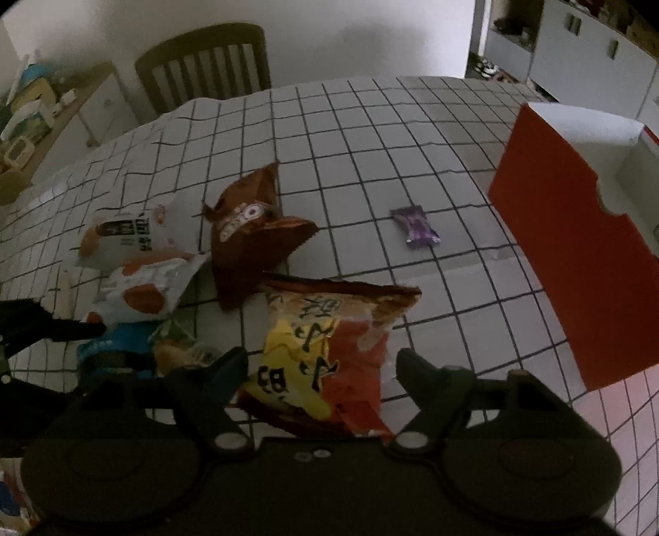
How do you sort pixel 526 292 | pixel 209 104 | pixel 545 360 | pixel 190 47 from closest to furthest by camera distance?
pixel 545 360 < pixel 526 292 < pixel 209 104 < pixel 190 47

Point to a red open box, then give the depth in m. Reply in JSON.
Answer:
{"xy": [577, 256], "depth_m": 0.162}

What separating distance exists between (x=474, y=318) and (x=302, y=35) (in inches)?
39.77

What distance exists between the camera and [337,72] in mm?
906

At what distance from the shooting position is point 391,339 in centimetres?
20.1

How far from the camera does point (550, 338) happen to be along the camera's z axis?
7.35 inches

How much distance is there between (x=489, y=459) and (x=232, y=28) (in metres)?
1.002

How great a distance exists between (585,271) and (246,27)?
934mm

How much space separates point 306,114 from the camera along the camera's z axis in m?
0.340

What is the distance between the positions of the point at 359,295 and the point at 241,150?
26.0 cm

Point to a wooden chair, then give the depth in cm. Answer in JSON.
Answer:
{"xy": [206, 62], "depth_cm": 74.6}

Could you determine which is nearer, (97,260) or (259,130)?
(97,260)

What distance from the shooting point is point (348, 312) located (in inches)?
5.13

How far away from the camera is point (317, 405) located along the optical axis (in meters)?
0.124

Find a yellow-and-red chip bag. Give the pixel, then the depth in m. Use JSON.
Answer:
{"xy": [325, 351], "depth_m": 0.125}

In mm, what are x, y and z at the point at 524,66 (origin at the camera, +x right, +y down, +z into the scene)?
(1580, -1692, 1572)

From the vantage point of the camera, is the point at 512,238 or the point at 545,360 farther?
the point at 512,238

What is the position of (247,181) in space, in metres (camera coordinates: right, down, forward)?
(-0.058, -0.076, 0.221)

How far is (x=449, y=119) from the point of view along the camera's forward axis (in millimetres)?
324

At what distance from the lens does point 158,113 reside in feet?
2.768

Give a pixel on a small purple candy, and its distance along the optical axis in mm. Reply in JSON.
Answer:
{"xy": [416, 227], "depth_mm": 237}
